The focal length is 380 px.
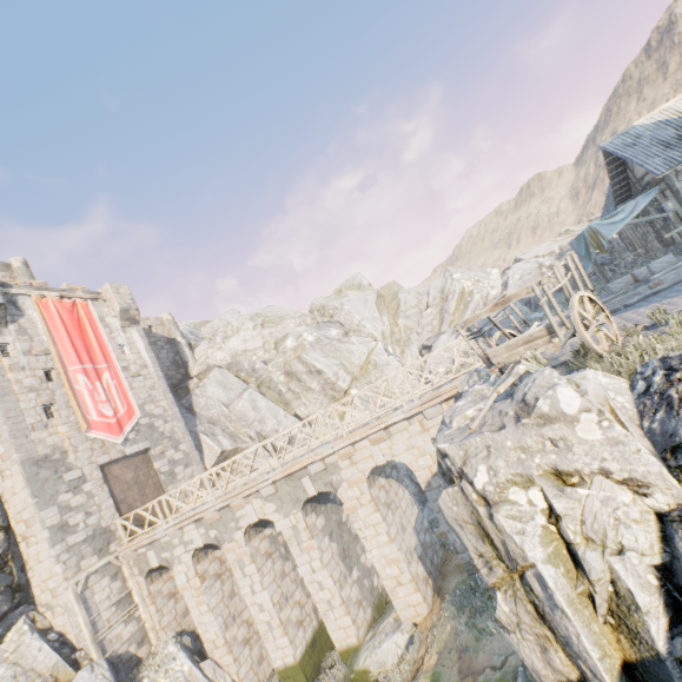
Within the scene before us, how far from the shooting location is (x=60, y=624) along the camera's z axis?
1602cm

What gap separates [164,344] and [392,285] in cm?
2566

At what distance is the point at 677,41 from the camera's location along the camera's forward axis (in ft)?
241

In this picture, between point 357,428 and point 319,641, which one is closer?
point 357,428

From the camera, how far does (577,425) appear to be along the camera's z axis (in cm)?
354

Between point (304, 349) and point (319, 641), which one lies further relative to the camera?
point (304, 349)

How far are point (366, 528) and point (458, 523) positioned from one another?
1011cm

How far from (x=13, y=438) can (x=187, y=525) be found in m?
8.29

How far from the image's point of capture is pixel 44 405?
18.4 m

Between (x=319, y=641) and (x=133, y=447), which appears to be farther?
(x=133, y=447)

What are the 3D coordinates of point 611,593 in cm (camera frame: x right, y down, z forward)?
(229, 212, 314)

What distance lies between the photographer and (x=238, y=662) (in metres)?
16.4

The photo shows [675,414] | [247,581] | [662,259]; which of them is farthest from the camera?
[247,581]

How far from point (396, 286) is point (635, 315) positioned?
36851 mm

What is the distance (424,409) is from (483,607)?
6.12 metres

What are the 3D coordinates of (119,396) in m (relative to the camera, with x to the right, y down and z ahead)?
(-12.40, 3.08, 21.77)

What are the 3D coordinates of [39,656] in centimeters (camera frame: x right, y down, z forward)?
(-1102, 1155, 1455)

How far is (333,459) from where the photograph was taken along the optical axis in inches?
561

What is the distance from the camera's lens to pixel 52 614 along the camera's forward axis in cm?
1616

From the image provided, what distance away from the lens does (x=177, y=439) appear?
78.1 feet

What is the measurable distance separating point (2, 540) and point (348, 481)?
14.5 m

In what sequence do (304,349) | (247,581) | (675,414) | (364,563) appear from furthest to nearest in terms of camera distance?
(304,349) → (364,563) → (247,581) → (675,414)

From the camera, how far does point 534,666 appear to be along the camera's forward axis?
420 cm
